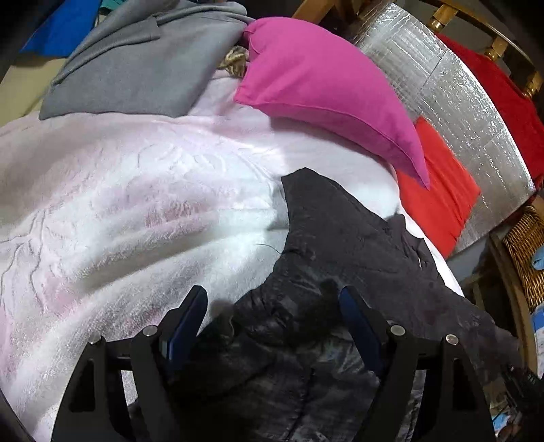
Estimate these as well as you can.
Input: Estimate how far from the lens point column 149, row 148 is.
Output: 0.162 m
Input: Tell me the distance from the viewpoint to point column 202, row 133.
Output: 0.225 m
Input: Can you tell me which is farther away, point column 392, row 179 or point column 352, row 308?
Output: point column 392, row 179
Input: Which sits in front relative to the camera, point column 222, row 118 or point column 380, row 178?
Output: point column 222, row 118
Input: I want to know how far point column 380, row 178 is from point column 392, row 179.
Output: 0.057 m
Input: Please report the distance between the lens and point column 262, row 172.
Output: 0.235 m
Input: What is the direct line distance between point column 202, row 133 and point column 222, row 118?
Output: 0.063 m
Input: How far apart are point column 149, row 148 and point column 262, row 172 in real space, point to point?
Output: 0.128 m
